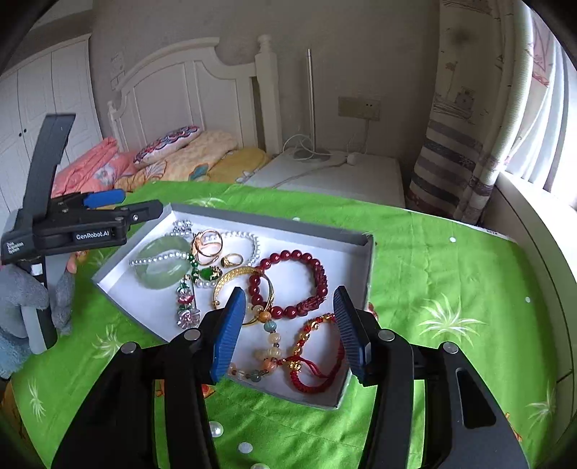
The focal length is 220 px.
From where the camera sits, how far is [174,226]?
302 millimetres

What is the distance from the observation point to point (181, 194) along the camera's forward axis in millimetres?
384

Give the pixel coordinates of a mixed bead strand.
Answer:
(274, 338)

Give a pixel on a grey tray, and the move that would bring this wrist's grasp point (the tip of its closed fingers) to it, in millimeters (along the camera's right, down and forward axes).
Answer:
[274,226], offset (-20, -51, 128)

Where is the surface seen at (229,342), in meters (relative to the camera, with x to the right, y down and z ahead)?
(-0.026, 0.044, 0.085)

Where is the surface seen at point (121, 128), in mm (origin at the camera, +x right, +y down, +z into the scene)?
(-1369, -888, 1245)

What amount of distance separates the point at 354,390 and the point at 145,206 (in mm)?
237

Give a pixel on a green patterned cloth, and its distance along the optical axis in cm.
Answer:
[451, 289], 18.9 cm

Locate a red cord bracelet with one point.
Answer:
[317, 382]

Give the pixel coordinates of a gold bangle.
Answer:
[234,278]

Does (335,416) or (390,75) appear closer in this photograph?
(335,416)

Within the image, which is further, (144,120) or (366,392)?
(144,120)

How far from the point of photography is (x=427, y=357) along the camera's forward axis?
65 millimetres

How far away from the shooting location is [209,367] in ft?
0.212

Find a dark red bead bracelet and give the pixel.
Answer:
[310,285]

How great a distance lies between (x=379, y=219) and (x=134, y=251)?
1.114 ft

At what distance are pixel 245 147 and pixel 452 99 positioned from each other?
92.5 centimetres

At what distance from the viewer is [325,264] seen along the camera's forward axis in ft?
0.753

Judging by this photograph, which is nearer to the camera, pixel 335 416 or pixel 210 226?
pixel 335 416

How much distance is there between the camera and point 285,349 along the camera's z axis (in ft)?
0.537

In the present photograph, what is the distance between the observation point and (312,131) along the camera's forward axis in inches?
32.89

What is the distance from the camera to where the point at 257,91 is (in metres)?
0.843

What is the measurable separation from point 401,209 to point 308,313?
0.218 meters
